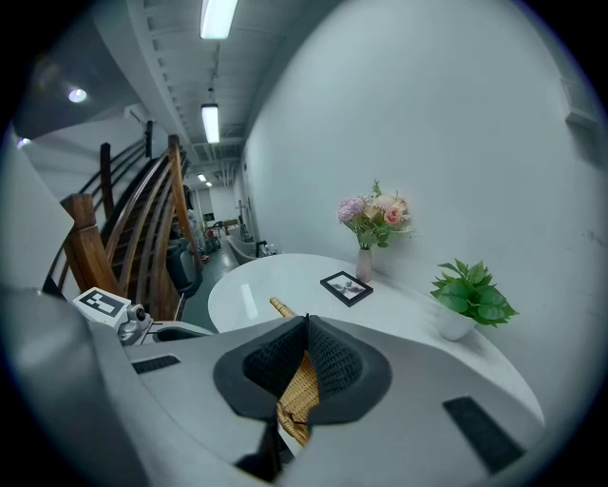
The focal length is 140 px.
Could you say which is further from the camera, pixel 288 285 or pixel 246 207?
pixel 246 207

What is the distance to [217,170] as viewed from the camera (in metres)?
4.002

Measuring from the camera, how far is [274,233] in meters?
1.756

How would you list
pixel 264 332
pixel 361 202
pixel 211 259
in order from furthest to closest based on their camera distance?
pixel 211 259
pixel 361 202
pixel 264 332

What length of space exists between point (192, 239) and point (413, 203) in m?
3.022

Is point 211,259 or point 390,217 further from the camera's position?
point 211,259

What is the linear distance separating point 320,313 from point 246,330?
14.12 inches

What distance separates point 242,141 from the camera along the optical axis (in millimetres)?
2574

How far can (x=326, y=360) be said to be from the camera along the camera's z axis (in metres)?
0.079

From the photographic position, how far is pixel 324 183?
2.346 ft

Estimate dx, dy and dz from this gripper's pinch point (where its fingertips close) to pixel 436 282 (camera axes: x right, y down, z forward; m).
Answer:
(0.322, 0.038, 0.167)

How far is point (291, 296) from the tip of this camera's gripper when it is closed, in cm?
39.6

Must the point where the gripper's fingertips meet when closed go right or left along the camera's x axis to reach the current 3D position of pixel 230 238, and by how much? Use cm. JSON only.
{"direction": "left", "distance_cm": 67.4}

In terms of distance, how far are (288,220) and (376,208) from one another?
3.135 ft

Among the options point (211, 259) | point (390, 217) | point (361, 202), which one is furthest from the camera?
point (211, 259)

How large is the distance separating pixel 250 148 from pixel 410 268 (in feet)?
9.008

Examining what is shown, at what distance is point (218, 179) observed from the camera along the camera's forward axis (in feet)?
13.877

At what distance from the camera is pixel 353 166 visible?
0.528 meters

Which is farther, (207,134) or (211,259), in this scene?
(211,259)

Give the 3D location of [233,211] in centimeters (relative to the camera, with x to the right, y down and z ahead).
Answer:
(-269.0, -124.0, 485.6)

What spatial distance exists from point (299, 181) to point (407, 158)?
708 mm

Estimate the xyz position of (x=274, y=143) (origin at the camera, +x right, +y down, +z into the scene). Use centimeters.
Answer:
(-30.9, -96.7, 117.5)

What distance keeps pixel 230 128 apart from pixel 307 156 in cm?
284.7

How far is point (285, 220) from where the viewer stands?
1317mm

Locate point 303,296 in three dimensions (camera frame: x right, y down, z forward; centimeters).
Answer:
(-1.1, 17.3, 47.5)

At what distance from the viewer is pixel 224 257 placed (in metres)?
2.992

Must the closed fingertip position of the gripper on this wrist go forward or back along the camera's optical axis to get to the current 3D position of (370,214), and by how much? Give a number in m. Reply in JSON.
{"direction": "forward", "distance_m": 0.282}
